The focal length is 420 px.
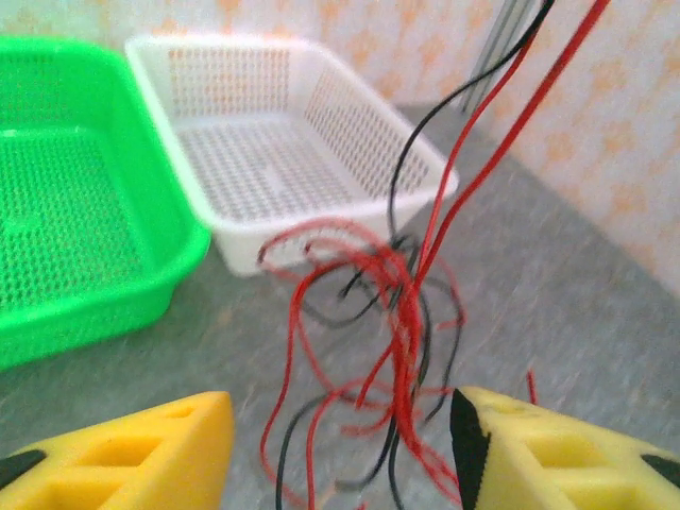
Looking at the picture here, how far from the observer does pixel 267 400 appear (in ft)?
1.091

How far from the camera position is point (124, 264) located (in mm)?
384

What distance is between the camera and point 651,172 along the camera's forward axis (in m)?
0.601

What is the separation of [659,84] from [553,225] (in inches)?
9.32

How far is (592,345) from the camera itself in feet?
1.483

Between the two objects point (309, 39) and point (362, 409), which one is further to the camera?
point (309, 39)

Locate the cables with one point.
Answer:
(404, 319)

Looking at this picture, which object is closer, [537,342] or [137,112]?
[137,112]

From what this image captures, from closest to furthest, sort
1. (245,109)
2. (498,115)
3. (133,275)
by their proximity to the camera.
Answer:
(133,275), (245,109), (498,115)

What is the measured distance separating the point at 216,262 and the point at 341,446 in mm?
210

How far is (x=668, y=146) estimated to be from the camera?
577mm

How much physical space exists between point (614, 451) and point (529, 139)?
2.616ft

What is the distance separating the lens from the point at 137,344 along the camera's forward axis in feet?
1.117

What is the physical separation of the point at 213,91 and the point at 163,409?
0.553 metres

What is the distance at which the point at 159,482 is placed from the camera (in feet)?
0.201

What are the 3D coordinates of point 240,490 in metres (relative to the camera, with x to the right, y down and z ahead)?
(-0.065, 0.161, 0.286)

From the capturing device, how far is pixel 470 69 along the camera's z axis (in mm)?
787

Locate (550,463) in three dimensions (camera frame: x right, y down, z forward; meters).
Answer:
(0.037, 0.035, 0.071)
